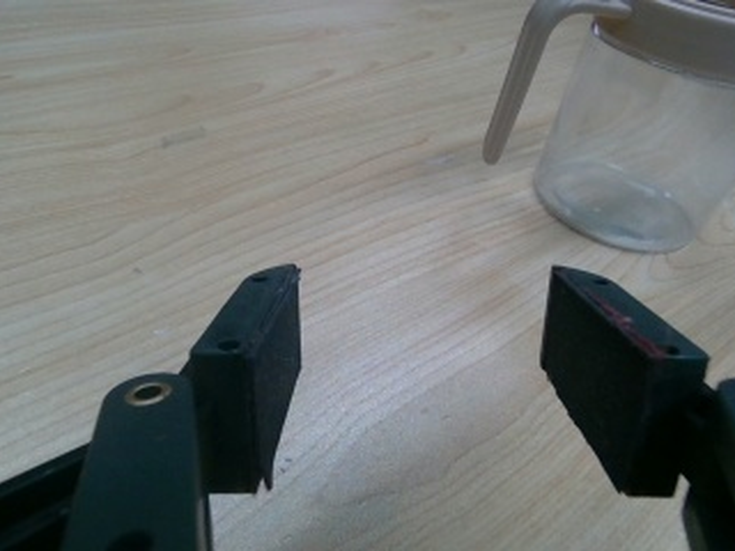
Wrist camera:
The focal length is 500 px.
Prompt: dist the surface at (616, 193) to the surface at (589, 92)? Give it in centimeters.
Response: About 4.2 centimeters.

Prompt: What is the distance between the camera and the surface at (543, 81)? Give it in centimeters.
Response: About 34.0 centimeters.

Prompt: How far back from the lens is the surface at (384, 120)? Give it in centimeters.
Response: About 27.6 centimeters.

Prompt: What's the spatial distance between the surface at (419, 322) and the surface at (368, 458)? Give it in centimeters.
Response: About 5.3 centimeters.

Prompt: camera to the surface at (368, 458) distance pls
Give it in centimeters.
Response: About 13.7 centimeters.

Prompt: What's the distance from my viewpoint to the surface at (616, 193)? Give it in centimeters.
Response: About 20.0 centimeters.

